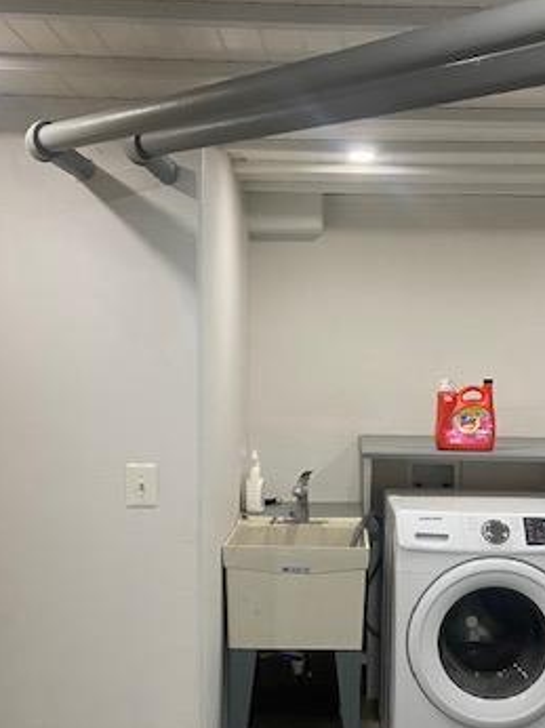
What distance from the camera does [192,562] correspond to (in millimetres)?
2606

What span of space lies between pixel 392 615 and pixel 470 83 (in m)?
2.13

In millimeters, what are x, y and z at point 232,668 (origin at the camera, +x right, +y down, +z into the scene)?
(-145, 1085, 3129)

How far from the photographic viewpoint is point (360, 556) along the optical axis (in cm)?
305

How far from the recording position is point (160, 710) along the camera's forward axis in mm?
2594

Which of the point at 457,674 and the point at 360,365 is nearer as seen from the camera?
the point at 457,674

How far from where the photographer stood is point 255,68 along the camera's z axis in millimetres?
2435

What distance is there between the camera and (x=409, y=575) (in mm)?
3096

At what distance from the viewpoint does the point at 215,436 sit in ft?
9.58

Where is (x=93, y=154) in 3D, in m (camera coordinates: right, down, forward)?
(-0.49, -0.57, 2.63)

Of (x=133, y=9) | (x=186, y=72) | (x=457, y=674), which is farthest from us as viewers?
(x=457, y=674)

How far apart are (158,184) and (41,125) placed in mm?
386

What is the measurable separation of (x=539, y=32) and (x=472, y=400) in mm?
2359

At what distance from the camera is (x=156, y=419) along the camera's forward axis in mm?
2611

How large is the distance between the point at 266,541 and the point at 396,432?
983mm

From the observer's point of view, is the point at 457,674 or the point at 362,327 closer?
the point at 457,674

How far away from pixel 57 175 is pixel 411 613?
1812 mm

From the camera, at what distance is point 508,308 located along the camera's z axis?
4.05 m

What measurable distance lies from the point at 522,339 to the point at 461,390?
0.56 m

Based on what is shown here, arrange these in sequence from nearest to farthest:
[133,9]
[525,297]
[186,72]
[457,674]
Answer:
[133,9]
[186,72]
[457,674]
[525,297]

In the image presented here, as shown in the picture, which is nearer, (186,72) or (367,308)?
(186,72)

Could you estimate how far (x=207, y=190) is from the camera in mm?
2689

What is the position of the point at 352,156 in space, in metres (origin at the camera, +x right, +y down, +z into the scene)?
(0.28, -0.71, 3.27)
